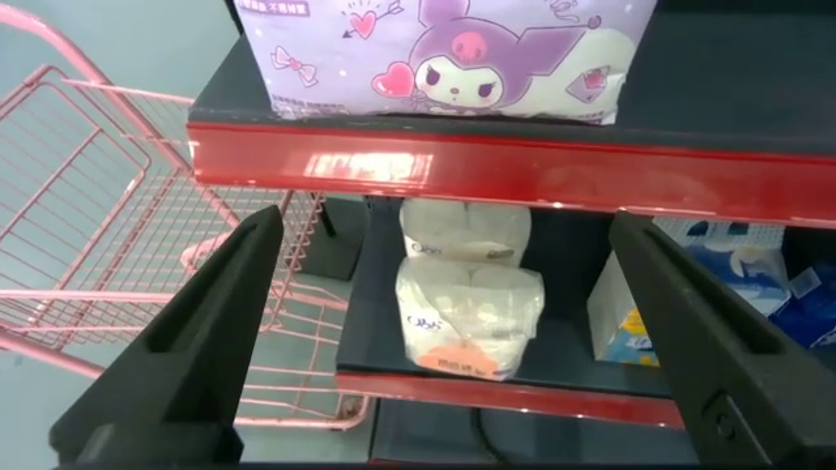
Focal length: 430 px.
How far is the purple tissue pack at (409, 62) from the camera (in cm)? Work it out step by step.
Physical span ≈ 18.5 cm
Endpoints: (257, 62), (630, 62)
Span in pixels = 630 − 257 = 373 px
Depth = focal length × physical span / span in pixels = 430 × 18.5 / 373 = 21.3 cm
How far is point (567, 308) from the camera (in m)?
0.633
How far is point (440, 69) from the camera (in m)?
0.205
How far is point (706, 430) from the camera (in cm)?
8.5
